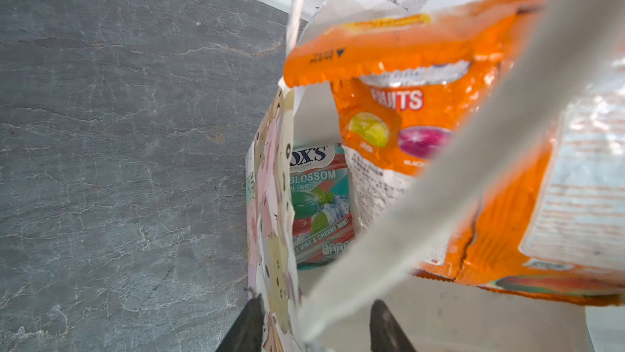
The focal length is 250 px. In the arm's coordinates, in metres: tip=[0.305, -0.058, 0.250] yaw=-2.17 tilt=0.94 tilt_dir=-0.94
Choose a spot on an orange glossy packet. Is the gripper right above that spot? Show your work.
Orange glossy packet: pixel (412, 71)
Where the gripper would land: (288, 305)
Error right in the picture ≈ 0.010 m
Error up in the picture ≈ 0.067 m
Picture right, in the arm's axes = (cos(yaw), sin(yaw)) = (cos(-2.17), sin(-2.17)) = (-0.564, -0.826)
Picture up, in the arm's axes = (-sin(yaw), cos(yaw)) = (0.826, -0.564)
Move = error right * picture right + error up * picture up = 0.010 * (-0.564, -0.826) + 0.067 * (0.826, -0.564) = (0.050, -0.046) m
Goal = tip + move = (0.305, -0.058) + (0.050, -0.046) = (0.355, -0.104) m
Distance to move = sqrt(0.050^2 + (-0.046)^2) = 0.068 m
Lined up (within 0.02 m)? 0.068 >= 0.02, so no
